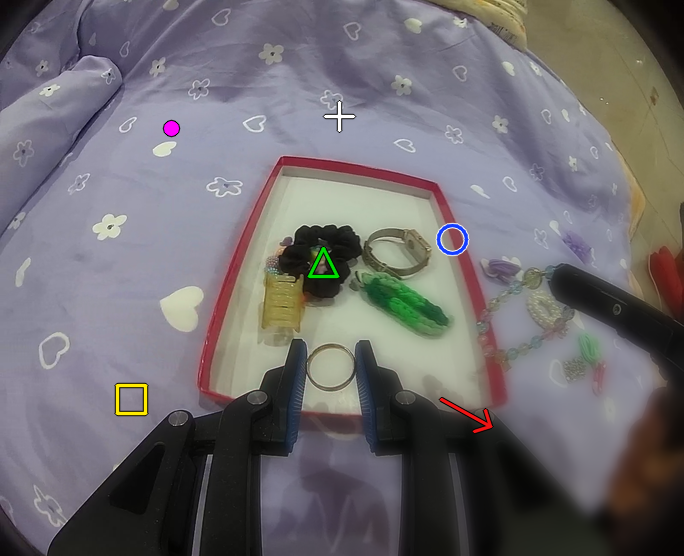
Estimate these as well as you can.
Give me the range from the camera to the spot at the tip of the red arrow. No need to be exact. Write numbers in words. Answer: Six centimetres
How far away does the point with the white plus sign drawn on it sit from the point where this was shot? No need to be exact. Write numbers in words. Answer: Thirty-seven centimetres
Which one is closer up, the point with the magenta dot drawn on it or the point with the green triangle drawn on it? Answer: The point with the green triangle drawn on it
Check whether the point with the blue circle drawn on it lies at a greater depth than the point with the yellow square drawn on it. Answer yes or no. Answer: Yes
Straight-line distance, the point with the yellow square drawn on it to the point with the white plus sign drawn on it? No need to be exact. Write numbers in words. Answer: Forty-five centimetres
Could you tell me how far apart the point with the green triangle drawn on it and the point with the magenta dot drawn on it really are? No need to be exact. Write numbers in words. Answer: Thirty-four centimetres
